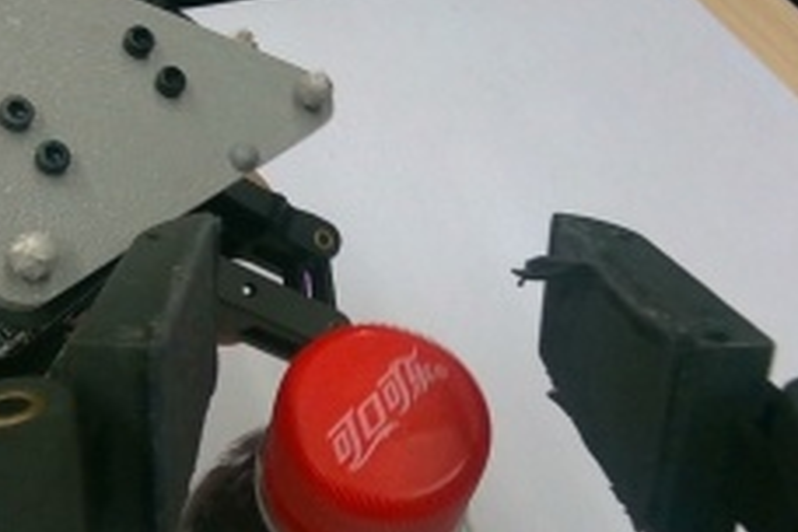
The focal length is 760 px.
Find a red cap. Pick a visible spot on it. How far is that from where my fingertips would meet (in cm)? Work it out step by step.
Where the fingertips would meet: pixel (373, 271), depth: about 11.2 cm
Red cap: pixel (379, 428), depth: about 10.6 cm
Forward = object depth - fingertip depth = 10.6 - 11.2 = -0.6 cm
Right of the fingertips: about 0.0 cm
Down from the fingertips: about 2.2 cm
Total distance = sqrt(forward^2 + right^2 + down^2) = sqrt((-0.6)^2 + 0.0^2 + 2.2^2) = 2.3 cm
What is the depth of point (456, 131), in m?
0.425
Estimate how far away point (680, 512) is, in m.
0.075
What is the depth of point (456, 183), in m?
0.399
